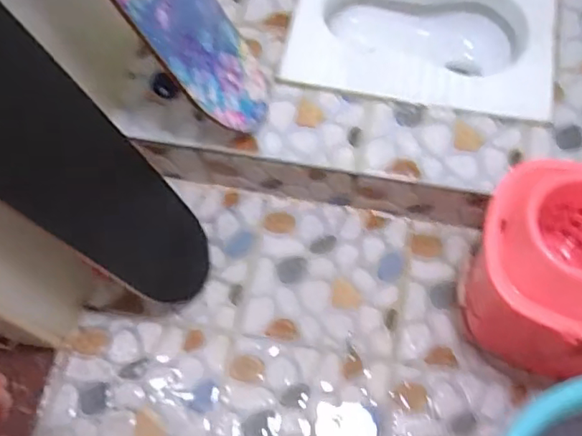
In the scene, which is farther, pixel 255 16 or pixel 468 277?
pixel 255 16

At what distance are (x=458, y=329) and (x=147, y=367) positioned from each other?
0.585 m

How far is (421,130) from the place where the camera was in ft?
3.611

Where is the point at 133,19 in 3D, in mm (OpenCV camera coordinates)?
(-224, -282, 848)

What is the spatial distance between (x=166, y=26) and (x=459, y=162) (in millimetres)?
552

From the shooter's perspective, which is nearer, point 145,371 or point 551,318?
point 551,318

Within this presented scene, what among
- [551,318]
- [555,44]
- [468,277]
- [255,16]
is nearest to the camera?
[551,318]

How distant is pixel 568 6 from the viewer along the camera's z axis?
1184 mm

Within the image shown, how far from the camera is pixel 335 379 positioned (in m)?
1.051

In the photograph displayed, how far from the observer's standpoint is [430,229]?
1.157 meters

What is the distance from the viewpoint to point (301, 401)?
40.65 inches

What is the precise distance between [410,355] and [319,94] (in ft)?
1.727

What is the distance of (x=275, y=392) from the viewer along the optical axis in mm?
1042

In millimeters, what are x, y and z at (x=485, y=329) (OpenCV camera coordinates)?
(346, 198, 1001)

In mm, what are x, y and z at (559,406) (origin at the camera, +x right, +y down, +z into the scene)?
(310, 218, 643)

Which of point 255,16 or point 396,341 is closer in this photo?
point 396,341

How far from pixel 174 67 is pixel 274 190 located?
14.29 inches

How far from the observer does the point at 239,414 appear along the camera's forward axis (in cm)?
102.1

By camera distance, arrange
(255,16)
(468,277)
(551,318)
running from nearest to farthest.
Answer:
(551,318) → (468,277) → (255,16)

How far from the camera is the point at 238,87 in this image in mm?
1054

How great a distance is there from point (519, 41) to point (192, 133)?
68.2 centimetres

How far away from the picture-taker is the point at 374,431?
3.273 feet

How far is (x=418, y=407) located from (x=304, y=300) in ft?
0.949
